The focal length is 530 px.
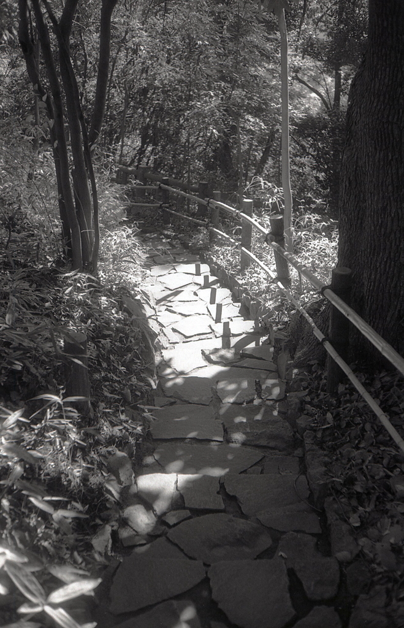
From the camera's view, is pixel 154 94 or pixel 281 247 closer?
pixel 281 247

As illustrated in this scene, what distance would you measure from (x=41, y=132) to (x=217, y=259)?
9.30ft

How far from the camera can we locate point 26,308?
123 inches

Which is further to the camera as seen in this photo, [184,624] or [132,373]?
[132,373]

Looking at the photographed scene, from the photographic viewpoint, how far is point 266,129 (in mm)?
9227

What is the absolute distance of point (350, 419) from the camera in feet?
9.63

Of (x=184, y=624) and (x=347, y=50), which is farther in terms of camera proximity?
(x=347, y=50)

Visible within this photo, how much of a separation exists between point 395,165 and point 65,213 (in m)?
2.37

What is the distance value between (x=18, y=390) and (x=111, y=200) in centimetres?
354

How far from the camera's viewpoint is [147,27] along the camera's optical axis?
932cm

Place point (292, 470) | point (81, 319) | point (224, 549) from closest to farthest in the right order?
point (224, 549)
point (292, 470)
point (81, 319)

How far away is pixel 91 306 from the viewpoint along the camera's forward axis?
3604mm

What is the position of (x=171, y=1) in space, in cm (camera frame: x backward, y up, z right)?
(-879, 516, -51)

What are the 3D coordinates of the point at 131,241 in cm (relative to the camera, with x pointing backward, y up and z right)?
(-547, 75, -73)

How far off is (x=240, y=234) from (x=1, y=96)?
135 inches

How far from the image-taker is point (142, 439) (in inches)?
122

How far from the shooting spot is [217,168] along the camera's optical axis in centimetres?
998

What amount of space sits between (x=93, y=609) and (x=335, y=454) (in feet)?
4.66

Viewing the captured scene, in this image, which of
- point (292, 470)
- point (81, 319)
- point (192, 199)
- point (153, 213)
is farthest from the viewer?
point (153, 213)

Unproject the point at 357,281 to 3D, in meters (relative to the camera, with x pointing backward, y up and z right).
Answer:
(-3.34, 0.21, 0.97)

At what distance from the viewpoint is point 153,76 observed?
9469 millimetres

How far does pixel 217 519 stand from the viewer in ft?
8.00

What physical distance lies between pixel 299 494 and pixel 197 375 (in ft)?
5.25
